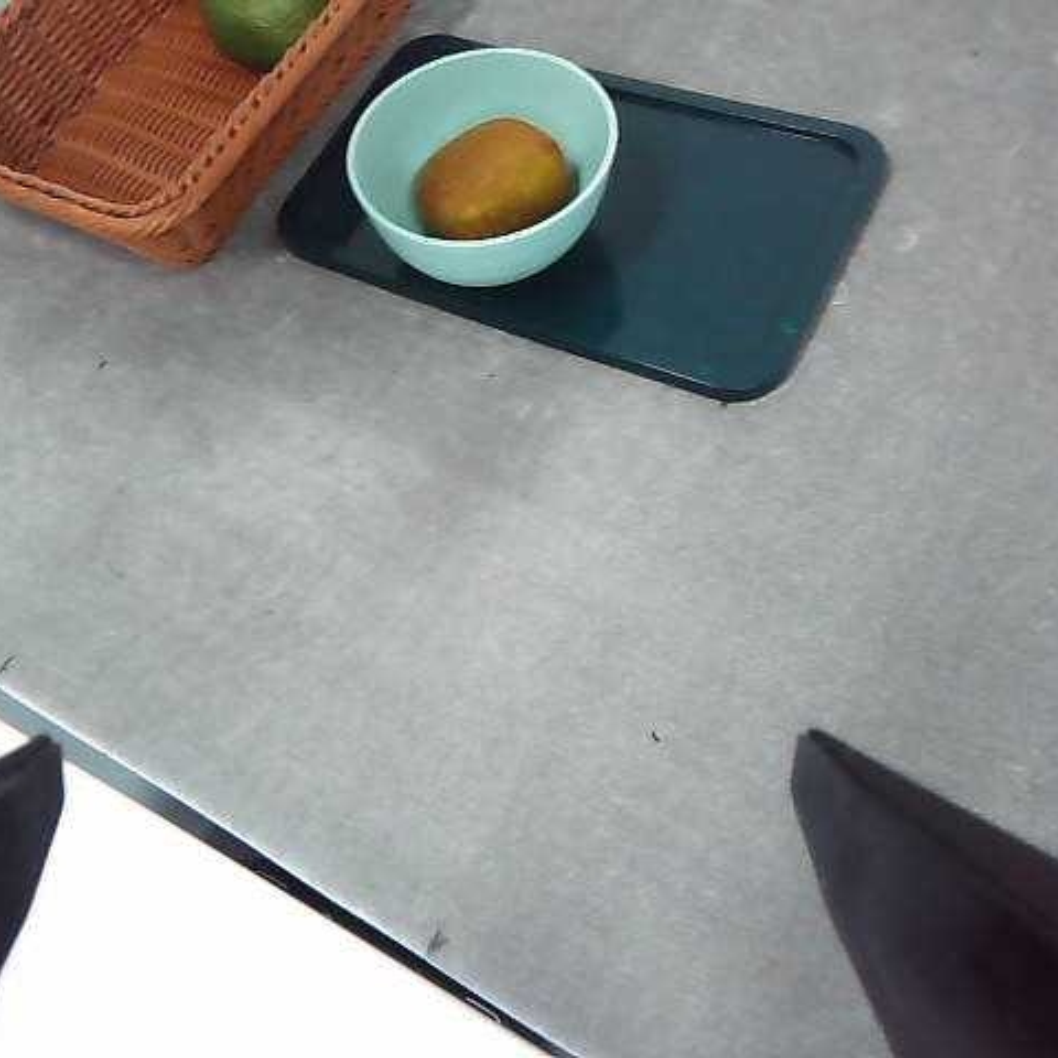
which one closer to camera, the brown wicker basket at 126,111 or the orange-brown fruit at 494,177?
The orange-brown fruit

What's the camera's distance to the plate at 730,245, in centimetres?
46cm

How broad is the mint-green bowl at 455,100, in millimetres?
122mm

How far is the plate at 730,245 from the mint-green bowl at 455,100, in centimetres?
15cm

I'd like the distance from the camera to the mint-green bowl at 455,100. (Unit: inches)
19in

